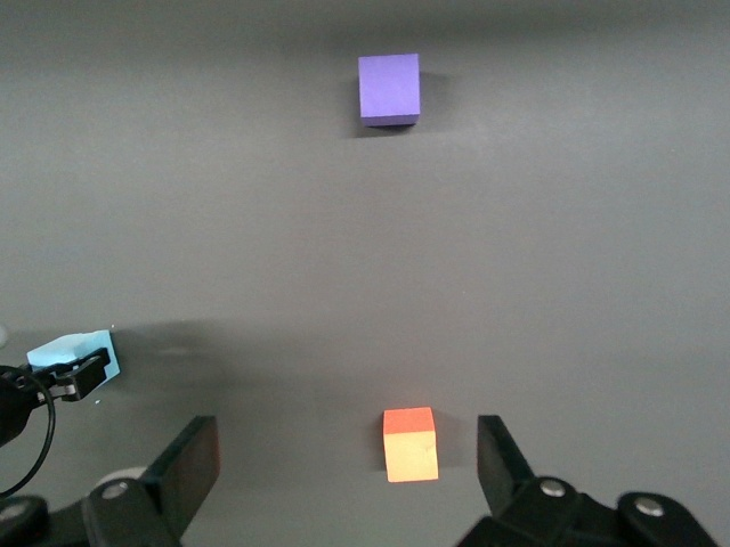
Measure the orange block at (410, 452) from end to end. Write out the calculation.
True size ≈ 8.2 cm
Endpoints: (407, 409), (412, 480)
Size in pixels = √((412 − 407)² + (480 − 409)²) = 71 px
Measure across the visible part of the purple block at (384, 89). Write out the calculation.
True size ≈ 6.2 cm
Endpoints: (359, 91), (418, 88)
Size in pixels = √((418 − 359)² + (91 − 88)²) = 59 px
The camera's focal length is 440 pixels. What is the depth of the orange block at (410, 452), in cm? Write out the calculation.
Distance from the camera = focal length × true size / size in pixels = 440 × 8.2 / 71 = 50.8 cm
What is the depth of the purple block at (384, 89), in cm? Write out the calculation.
Distance from the camera = focal length × true size / size in pixels = 440 × 6.2 / 59 = 46.2 cm
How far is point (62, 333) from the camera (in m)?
0.583
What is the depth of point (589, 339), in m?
0.548
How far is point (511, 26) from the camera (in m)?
0.494
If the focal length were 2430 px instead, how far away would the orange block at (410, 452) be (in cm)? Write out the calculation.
Distance from the camera = focal length × true size / size in pixels = 2430 × 8.2 / 71 = 280.6 cm
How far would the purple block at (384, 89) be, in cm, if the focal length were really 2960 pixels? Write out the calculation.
Distance from the camera = focal length × true size / size in pixels = 2960 × 6.2 / 59 = 311.1 cm
